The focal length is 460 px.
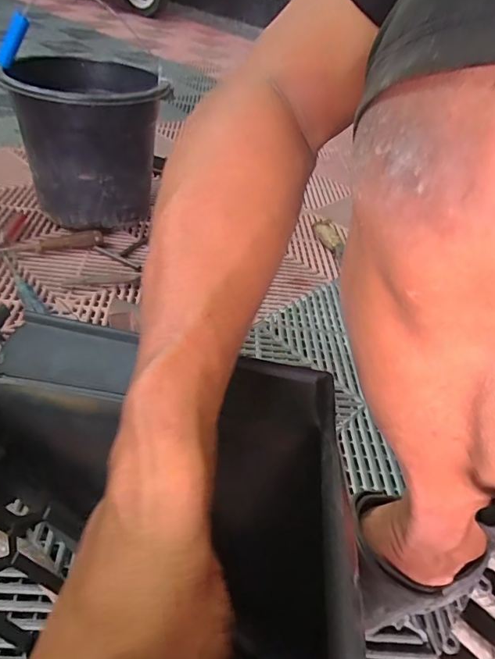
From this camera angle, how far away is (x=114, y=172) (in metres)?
0.80

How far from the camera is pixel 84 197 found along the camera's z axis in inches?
31.29

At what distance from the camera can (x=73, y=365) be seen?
0.28m

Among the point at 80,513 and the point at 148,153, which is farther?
the point at 148,153

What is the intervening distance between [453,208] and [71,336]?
242 millimetres

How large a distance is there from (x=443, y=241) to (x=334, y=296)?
2.178 ft

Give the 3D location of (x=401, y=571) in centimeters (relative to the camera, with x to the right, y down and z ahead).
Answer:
(12.2, 19.2, 36.4)

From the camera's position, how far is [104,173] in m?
0.79

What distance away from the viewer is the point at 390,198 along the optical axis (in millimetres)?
136

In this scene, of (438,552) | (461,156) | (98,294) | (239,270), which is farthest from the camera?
(98,294)

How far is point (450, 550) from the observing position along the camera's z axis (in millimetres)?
349

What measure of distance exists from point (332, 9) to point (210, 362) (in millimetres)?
175

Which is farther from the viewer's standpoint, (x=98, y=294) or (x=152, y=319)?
(x=98, y=294)

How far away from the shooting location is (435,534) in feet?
1.13

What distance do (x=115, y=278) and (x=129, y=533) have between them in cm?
61.4

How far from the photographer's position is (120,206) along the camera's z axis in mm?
832

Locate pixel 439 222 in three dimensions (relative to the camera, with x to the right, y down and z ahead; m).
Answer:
(0.052, -0.029, 0.126)

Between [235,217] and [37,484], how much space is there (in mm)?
182

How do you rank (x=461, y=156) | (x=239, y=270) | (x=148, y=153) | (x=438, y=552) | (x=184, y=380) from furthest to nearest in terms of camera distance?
(x=148, y=153) > (x=438, y=552) > (x=239, y=270) > (x=184, y=380) > (x=461, y=156)

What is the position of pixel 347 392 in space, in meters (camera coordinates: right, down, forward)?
(0.135, 0.085, 0.625)

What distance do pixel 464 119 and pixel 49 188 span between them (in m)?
0.77

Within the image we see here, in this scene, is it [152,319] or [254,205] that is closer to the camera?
[152,319]

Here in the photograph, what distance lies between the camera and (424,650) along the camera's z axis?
1.292 ft
